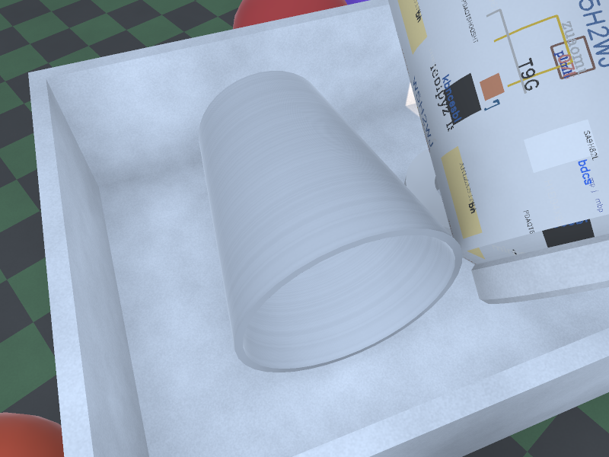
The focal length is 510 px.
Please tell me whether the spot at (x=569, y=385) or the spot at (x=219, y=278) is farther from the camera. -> It would be the spot at (x=219, y=278).
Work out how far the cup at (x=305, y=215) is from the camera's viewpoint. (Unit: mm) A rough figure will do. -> 162 millimeters from the camera.
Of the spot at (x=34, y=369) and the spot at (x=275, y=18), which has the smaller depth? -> The spot at (x=34, y=369) is nearer the lens.
